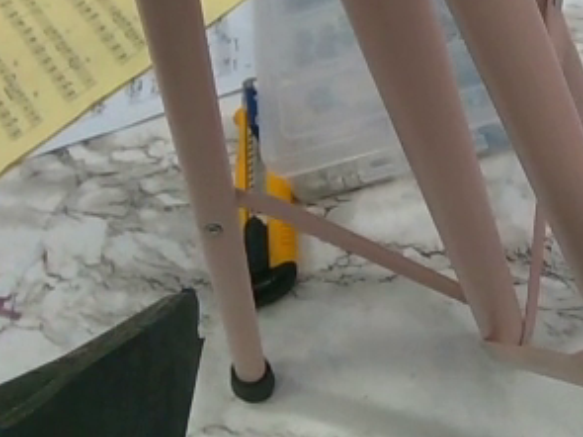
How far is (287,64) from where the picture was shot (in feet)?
1.549

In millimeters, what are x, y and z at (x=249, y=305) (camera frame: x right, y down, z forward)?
(-14, 32, 290)

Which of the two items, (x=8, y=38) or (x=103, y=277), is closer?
(x=103, y=277)

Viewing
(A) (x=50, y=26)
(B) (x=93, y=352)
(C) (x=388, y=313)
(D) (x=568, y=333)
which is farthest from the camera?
(A) (x=50, y=26)

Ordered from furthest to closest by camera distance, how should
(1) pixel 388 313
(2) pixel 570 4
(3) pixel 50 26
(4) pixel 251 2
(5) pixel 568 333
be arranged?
(3) pixel 50 26
(4) pixel 251 2
(2) pixel 570 4
(1) pixel 388 313
(5) pixel 568 333

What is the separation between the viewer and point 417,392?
347 mm

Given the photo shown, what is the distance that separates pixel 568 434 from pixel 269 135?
0.204 m

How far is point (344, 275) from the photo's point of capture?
0.391 m

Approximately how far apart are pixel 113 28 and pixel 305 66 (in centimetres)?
15.2

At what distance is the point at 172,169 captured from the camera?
1.538 feet

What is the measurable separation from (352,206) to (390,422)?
118 millimetres

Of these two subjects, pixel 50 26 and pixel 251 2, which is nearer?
pixel 251 2

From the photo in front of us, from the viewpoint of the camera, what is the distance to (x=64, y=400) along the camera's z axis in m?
0.102

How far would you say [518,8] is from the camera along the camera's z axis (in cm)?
12.0

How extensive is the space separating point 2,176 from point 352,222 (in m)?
0.238

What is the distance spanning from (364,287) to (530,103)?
0.258 m

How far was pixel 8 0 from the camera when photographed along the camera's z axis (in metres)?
0.578

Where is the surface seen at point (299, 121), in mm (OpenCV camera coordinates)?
(5, -50, 406)

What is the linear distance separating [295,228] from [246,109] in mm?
81

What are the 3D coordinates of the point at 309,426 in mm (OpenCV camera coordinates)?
(9, 95, 359)

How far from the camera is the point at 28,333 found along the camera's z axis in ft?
1.461

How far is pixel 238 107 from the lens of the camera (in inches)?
18.73
